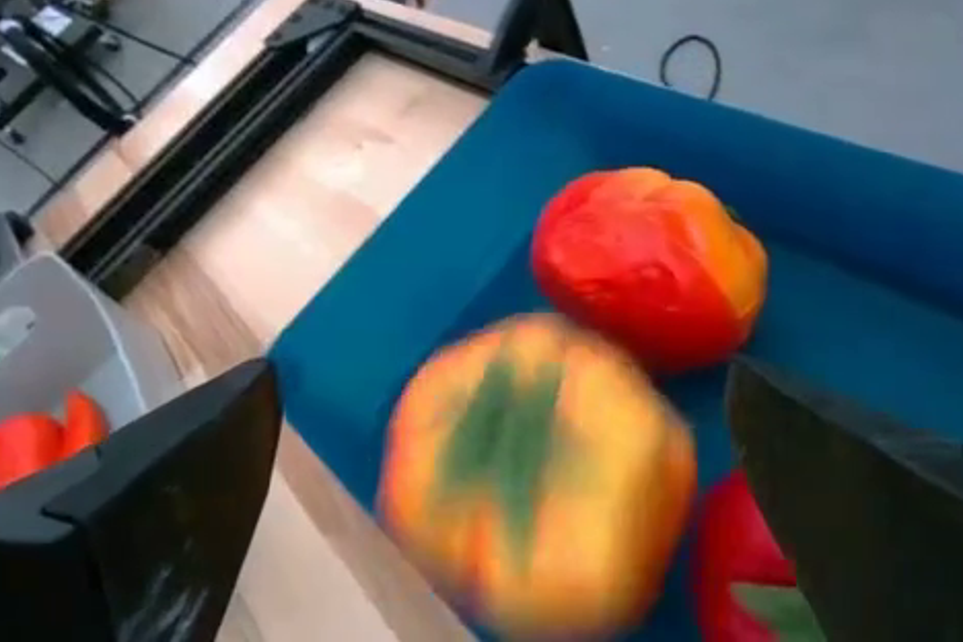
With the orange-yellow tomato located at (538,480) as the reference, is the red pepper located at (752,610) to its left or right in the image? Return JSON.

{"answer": "right"}

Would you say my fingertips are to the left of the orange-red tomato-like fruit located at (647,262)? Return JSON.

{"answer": true}

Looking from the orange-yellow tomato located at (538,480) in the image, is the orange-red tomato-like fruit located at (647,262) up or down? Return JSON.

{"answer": "up"}

